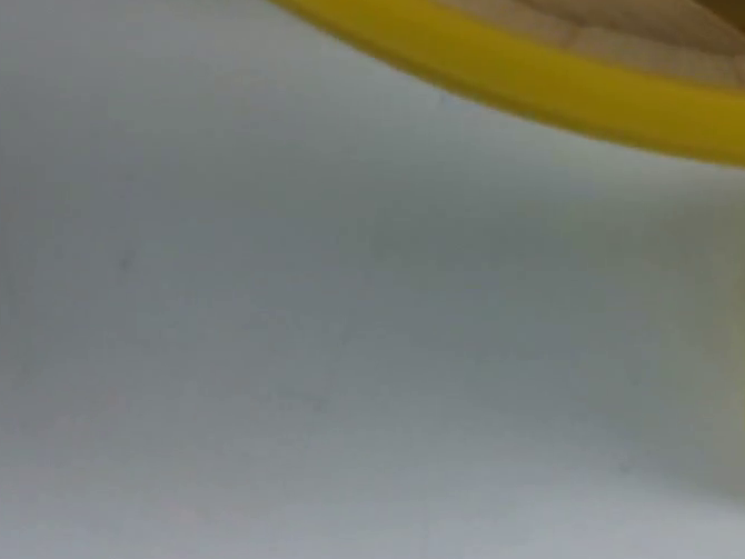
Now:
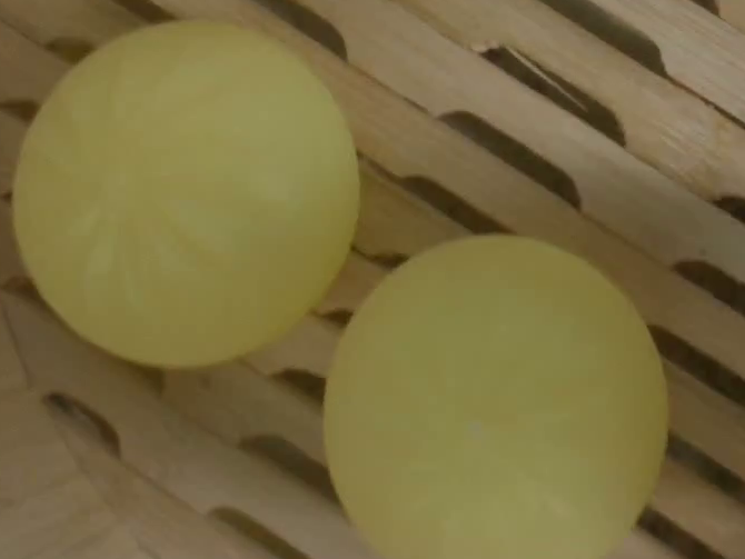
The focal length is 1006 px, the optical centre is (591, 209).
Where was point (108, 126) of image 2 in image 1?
out of view
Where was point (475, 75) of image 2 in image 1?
out of view
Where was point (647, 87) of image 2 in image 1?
out of view
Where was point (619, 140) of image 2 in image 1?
out of view
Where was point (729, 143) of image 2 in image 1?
out of view
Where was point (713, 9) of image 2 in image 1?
out of view
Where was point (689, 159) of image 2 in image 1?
out of view
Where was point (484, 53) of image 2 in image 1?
out of view
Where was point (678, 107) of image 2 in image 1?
out of view
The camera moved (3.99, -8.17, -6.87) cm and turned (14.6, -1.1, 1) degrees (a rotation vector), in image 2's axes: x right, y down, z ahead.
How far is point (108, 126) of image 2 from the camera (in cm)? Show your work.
Match in image 1: out of view, so can't triangulate
Estimated depth ~ 15.3 cm
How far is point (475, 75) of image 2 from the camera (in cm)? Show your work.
Match in image 1: out of view, so can't triangulate
Estimated depth ~ 18.3 cm
